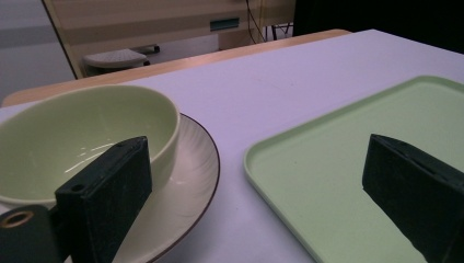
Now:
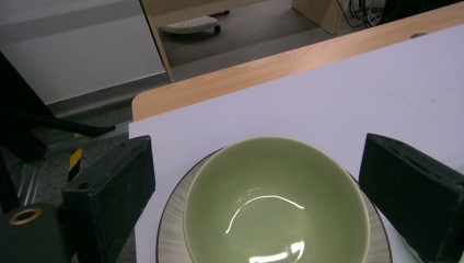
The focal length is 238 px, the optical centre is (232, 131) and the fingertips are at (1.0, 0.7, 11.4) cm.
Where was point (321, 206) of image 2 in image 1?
[152, 138]
